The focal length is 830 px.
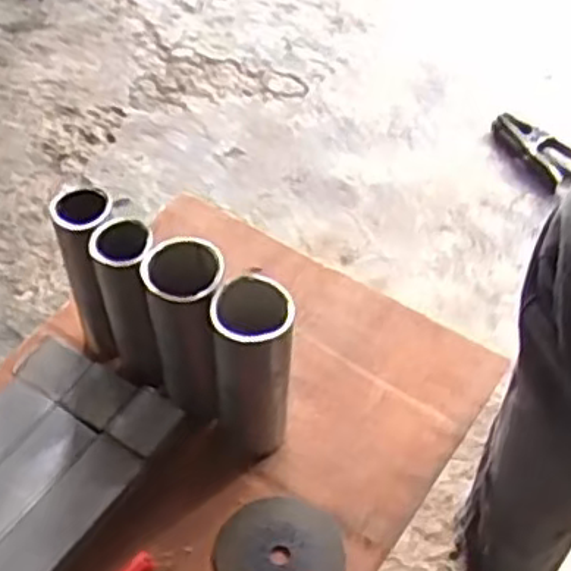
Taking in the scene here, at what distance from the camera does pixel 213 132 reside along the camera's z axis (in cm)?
146.5

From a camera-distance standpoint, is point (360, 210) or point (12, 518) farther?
point (360, 210)

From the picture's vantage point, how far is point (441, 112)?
1.481m

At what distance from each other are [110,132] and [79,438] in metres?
0.850

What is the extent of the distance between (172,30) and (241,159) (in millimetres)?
415

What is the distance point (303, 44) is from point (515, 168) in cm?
49.9

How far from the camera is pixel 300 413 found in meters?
0.747

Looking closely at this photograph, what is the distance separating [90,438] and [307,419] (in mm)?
193

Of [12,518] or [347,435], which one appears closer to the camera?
[12,518]

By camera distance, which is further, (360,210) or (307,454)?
(360,210)

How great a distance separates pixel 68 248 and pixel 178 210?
241mm

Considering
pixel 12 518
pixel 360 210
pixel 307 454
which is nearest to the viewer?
pixel 12 518

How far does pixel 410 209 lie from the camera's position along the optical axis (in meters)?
1.349

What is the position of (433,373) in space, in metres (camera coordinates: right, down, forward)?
(0.137, 0.083, 0.773)

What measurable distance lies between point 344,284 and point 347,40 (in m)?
0.917

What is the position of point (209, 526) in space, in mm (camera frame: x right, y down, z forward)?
(-63, 199, 669)

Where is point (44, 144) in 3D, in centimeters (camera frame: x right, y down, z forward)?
(-41.1, -23.8, 143.0)

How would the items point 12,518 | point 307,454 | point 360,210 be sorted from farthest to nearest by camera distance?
point 360,210 → point 307,454 → point 12,518

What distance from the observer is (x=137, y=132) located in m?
1.455

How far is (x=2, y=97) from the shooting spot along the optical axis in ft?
4.931

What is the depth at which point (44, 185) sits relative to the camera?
1345 mm

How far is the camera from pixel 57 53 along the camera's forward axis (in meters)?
1.593

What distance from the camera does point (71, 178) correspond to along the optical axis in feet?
4.533
